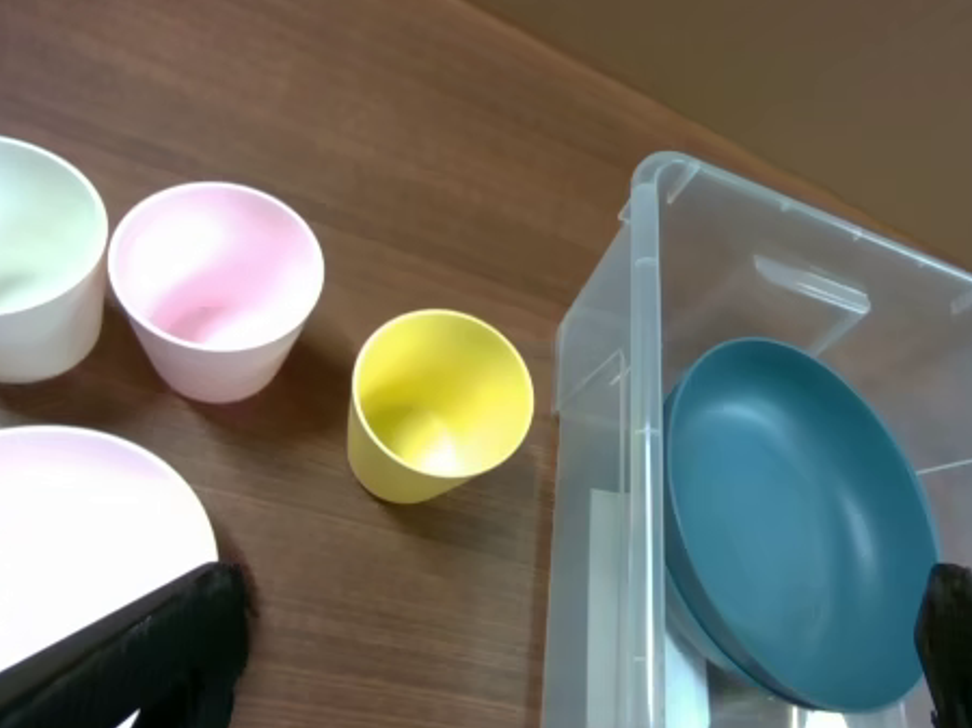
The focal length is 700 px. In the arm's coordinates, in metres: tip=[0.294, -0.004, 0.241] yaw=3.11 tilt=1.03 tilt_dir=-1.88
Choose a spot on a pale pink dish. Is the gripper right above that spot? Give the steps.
Pale pink dish: pixel (50, 521)
Where the gripper would land: (327, 696)
Gap right in the picture ≈ -0.118 m
Gap up in the picture ≈ 0.057 m
Picture right, in the arm's axes = (cos(yaw), sin(yaw)) = (cos(3.11), sin(3.11)) = (-1.000, 0.032)
Picture up, in the arm's axes = (-sin(yaw), cos(yaw)) = (-0.032, -1.000)
Move = gap right * picture right + gap up * picture up = -0.118 * (-1.000, 0.032) + 0.057 * (-0.032, -1.000) = (0.116, -0.061) m
Goal = tip + move = (0.294, -0.004) + (0.116, -0.061) = (0.410, -0.065) m
Length of the move = sqrt(0.116^2 + (-0.061)^2) = 0.131 m
Lined up (within 0.02 m)? 0.131 >= 0.02, so no
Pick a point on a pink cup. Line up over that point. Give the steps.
Pink cup: pixel (212, 262)
Where the gripper would land: (327, 696)
Gap right in the picture ≈ -0.088 m
Gap up in the picture ≈ 0.175 m
Picture right, in the arm's axes = (cos(yaw), sin(yaw)) = (cos(3.11), sin(3.11)) = (-1.000, 0.032)
Picture up, in the arm's axes = (-sin(yaw), cos(yaw)) = (-0.032, -1.000)
Move = gap right * picture right + gap up * picture up = -0.088 * (-1.000, 0.032) + 0.175 * (-0.032, -1.000) = (0.082, -0.178) m
Goal = tip + move = (0.294, -0.004) + (0.082, -0.178) = (0.376, -0.182) m
Length of the move = sqrt(0.082^2 + (-0.178)^2) = 0.196 m
Lined up before moving (within 0.02 m)? 0.196 >= 0.02, so no
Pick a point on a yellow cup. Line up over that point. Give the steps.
Yellow cup: pixel (443, 383)
Where the gripper would land: (327, 696)
Gap right in the picture ≈ 0.026 m
Gap up in the picture ≈ 0.140 m
Picture right, in the arm's axes = (cos(yaw), sin(yaw)) = (cos(3.11), sin(3.11)) = (-1.000, 0.032)
Picture up, in the arm's axes = (-sin(yaw), cos(yaw)) = (-0.032, -1.000)
Move = gap right * picture right + gap up * picture up = 0.026 * (-1.000, 0.032) + 0.140 * (-0.032, -1.000) = (-0.030, -0.139) m
Goal = tip + move = (0.294, -0.004) + (-0.030, -0.139) = (0.264, -0.143) m
Length of the move = sqrt((-0.030)^2 + (-0.139)^2) = 0.142 m
Lined up before moving (within 0.02 m)? 0.142 >= 0.02, so no
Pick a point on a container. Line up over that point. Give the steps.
Container: pixel (731, 264)
Where the gripper would land: (327, 696)
Gap right in the picture ≈ 0.167 m
Gap up in the picture ≈ 0.221 m
Picture right, in the arm's axes = (cos(yaw), sin(yaw)) = (cos(3.11), sin(3.11)) = (-1.000, 0.032)
Picture up, in the arm's axes = (-sin(yaw), cos(yaw)) = (-0.032, -1.000)
Move = gap right * picture right + gap up * picture up = 0.167 * (-1.000, 0.032) + 0.221 * (-0.032, -1.000) = (-0.174, -0.216) m
Goal = tip + move = (0.294, -0.004) + (-0.174, -0.216) = (0.120, -0.220) m
Length of the move = sqrt((-0.174)^2 + (-0.216)^2) = 0.277 m
Lined up before moving (within 0.02 m)? 0.277 >= 0.02, so no
